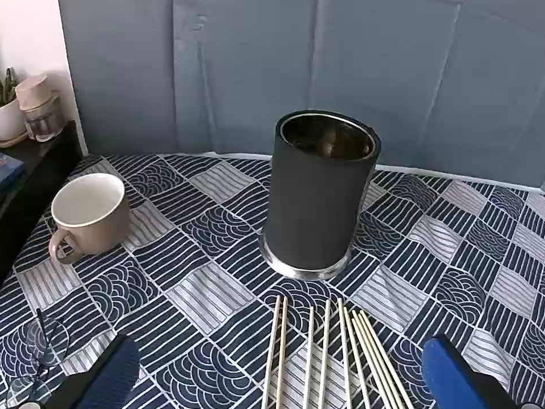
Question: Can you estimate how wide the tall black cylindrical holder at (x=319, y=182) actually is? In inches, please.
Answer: 3.8in wide.

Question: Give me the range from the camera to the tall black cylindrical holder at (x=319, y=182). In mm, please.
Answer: That's 327mm.

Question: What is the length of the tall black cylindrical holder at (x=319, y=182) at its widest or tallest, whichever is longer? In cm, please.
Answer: Maybe 19.7cm.

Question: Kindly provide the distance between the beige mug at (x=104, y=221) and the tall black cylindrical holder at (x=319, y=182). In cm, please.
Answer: Roughly 24.5cm in a straight line.

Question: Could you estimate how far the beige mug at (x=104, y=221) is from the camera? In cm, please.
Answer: I'd say 36.8cm.

